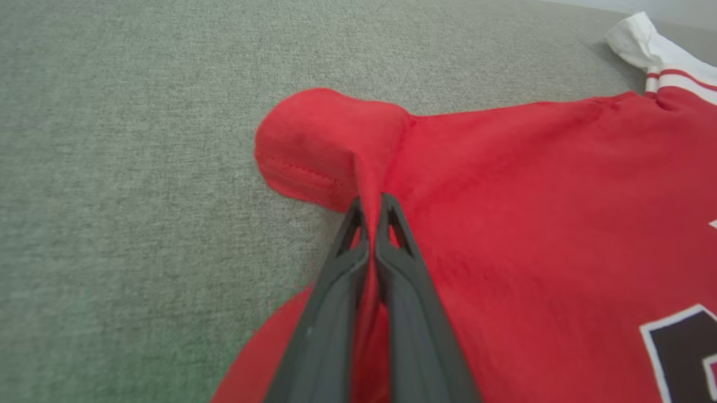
Operator: Camera distance of the spot at pixel column 99, row 332 in cm? Roughly is fine.
Robot: about 9 centimetres
Operator: distance from the spot at pixel column 99, row 332 to the spot at pixel column 310, row 61 in cm? Roughly is fine.
Robot: about 13 centimetres
Operator: What's the camera's distance to the spot at pixel column 137, row 156 in cm? Roughly is fine.
Robot: about 12 centimetres
Operator: closer one? the spot at pixel column 11, row 208 / the spot at pixel column 652, row 130
Robot: the spot at pixel column 11, row 208
Operator: what depth is the spot at pixel column 584, row 113 at
Answer in cm. Roughly is fine.
Robot: about 16 centimetres
Operator: How far does the spot at pixel column 310, row 61 lie from the point of view of this shot in cm? Roughly is fine.
Robot: about 16 centimetres
Operator: The spot at pixel column 269, row 72: less than 20 centimetres from camera? Return a boolean.
Robot: true
